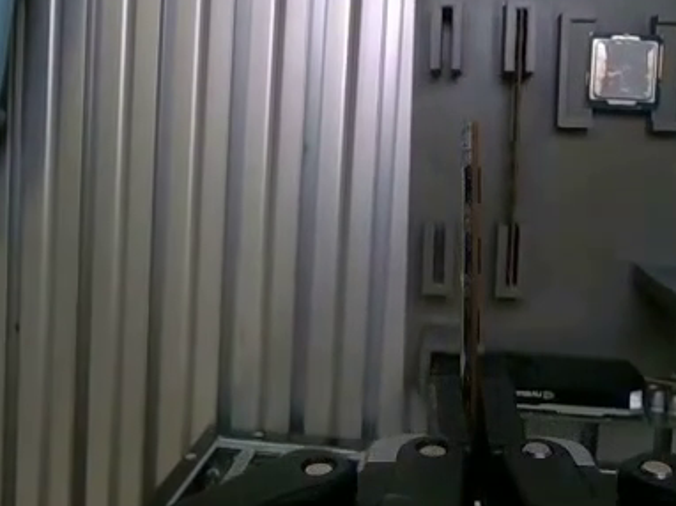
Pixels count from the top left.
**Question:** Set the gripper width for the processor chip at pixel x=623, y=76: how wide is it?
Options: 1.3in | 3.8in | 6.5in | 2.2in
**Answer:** 1.3in

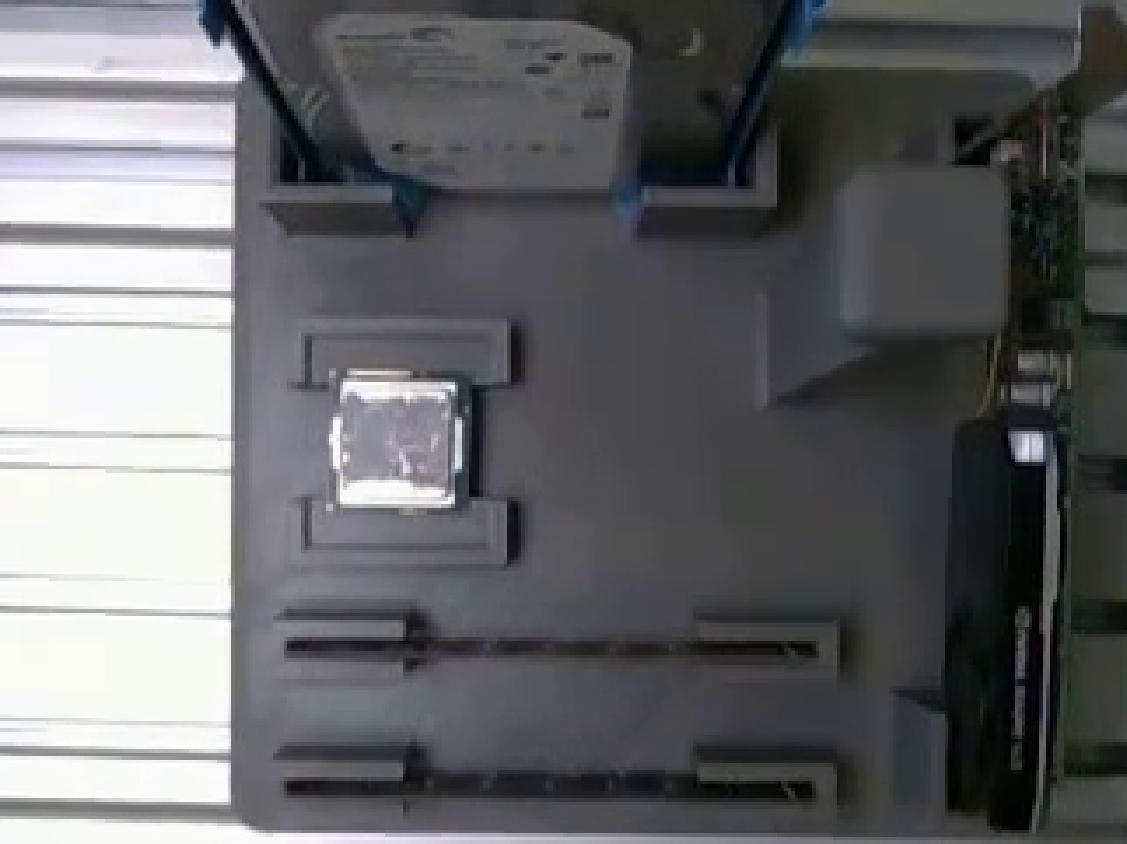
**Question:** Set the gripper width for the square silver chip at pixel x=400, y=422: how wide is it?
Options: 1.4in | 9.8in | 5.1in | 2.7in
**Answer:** 1.4in

